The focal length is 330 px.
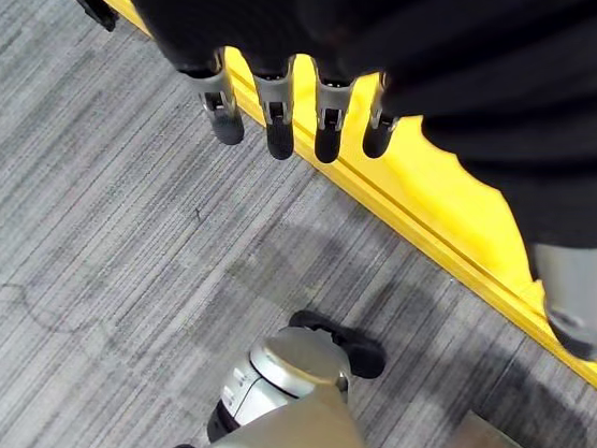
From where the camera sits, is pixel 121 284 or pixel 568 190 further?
pixel 121 284

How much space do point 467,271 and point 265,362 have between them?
26.0cm

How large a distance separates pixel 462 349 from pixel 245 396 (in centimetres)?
45.1

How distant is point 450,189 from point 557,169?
345mm

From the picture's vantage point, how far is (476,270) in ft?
1.276

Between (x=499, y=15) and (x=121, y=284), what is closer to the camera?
(x=499, y=15)

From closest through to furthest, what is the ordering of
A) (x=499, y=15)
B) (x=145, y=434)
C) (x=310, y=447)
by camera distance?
1. (x=499, y=15)
2. (x=310, y=447)
3. (x=145, y=434)

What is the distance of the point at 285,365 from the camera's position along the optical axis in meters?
0.289

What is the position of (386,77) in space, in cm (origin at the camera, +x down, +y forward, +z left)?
(-3.3, 7.5, -2.0)

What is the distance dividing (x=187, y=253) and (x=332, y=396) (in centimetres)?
39.4

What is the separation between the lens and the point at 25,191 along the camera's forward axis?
591mm

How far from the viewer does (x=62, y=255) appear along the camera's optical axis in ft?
1.914

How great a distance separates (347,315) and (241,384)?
32.6cm

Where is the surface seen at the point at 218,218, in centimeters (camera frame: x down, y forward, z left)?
(-0.9, 59.0, 13.9)

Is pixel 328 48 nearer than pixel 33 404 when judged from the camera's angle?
Yes

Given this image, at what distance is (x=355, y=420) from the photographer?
0.561 m

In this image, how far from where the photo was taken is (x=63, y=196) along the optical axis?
0.590 meters

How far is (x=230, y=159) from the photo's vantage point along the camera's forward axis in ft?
1.963

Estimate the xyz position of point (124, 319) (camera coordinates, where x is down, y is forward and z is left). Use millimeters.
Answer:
(160, 576, 290)

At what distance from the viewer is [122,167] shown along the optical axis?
0.595 m

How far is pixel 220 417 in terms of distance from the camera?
28.3 cm

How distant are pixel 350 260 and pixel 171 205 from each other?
0.323 meters

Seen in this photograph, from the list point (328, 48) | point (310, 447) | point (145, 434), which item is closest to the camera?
point (328, 48)
